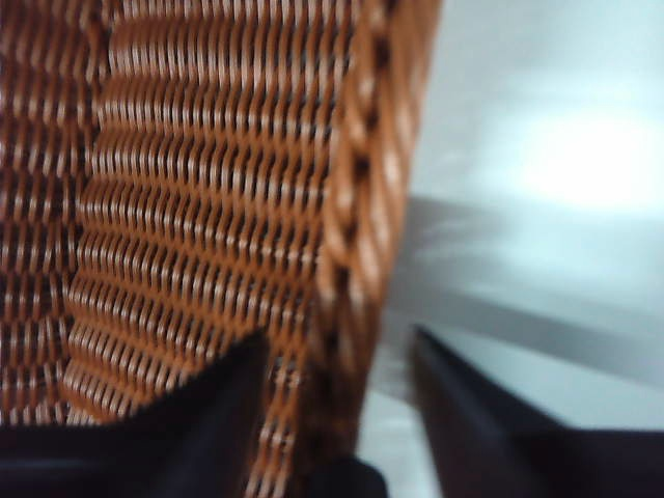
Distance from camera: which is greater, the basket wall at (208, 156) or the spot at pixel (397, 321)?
The basket wall at (208, 156) is deeper.
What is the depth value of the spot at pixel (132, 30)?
Somewhere near 20.9 centimeters.
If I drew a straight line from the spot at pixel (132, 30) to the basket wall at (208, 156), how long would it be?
Estimated: 7.1 centimeters.
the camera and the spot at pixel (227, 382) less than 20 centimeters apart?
Yes.
